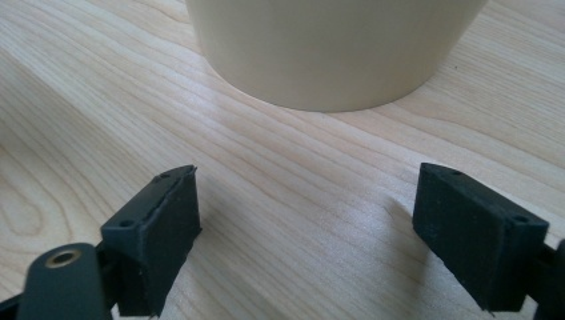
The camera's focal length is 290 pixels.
Operator: The cup at (333,46) — depth?
Options: 289 millimetres | 200 millimetres | 139 millimetres | 97 millimetres
Robot: 97 millimetres
Operator: Which is nearer to the camera, would you say: the point at (437,210) or the point at (428,58)?
Options: the point at (437,210) | the point at (428,58)
Robot: the point at (437,210)
Operator: What's the distance from my viewpoint to the point at (95,148)?
Options: 171 millimetres | 354 millimetres | 118 millimetres | 246 millimetres
Robot: 118 millimetres
